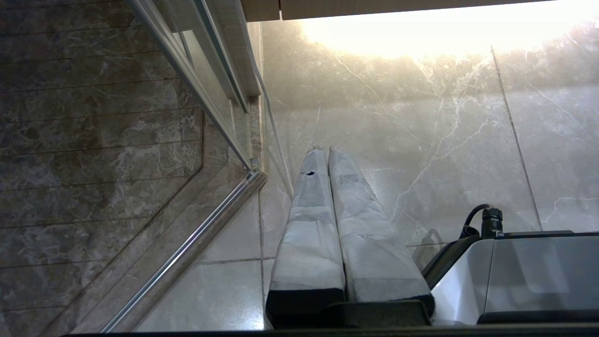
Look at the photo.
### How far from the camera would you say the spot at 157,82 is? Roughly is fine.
approx. 66 centimeters

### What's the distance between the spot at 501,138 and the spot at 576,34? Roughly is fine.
approx. 36 centimeters

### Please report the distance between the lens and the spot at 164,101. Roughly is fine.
approx. 65 centimeters

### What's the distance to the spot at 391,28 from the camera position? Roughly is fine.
approx. 73 centimeters

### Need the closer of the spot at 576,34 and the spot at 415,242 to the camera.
the spot at 415,242

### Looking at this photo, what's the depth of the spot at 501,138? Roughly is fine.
approx. 65 centimeters

